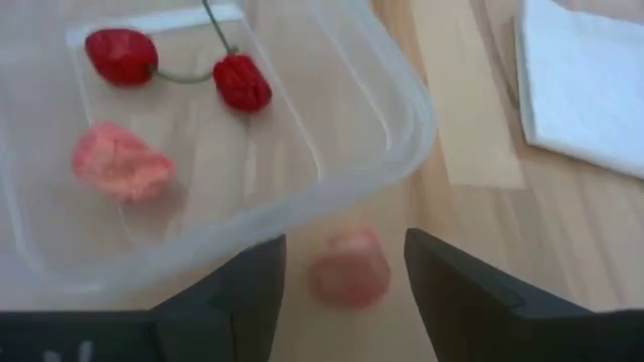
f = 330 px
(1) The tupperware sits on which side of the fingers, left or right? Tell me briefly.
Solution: Pretty sure it's left.
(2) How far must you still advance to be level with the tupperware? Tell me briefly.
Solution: Around 1.4 inches to go.
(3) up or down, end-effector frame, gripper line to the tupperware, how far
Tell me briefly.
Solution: Jog 0.5 inches up.
